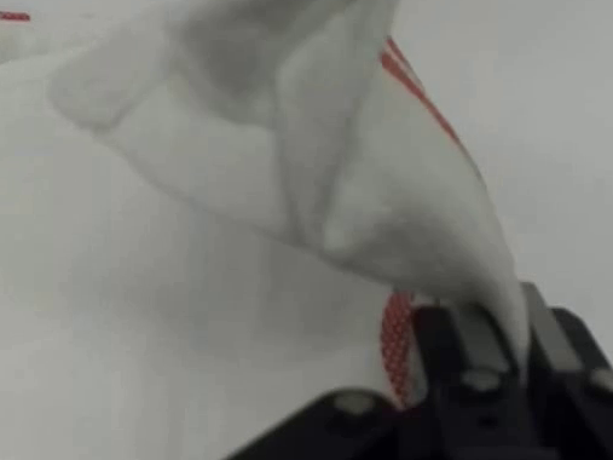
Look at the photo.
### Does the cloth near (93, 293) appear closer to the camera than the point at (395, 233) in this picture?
No.

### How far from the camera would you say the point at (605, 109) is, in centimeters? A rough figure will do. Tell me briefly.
The z-distance from the camera to the point at (605, 109) is 39 cm.

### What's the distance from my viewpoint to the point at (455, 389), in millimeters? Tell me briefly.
In this image, the depth of the point at (455, 389) is roughly 127 mm.

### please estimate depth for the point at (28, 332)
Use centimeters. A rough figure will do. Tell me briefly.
From where the picture was taken, the point at (28, 332) is about 31 cm away.

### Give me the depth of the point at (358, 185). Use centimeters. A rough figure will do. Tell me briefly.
The camera is separated from the point at (358, 185) by 16 cm.

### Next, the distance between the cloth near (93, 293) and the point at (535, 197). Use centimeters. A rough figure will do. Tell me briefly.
The cloth near (93, 293) and the point at (535, 197) sit about 19 cm from each other.

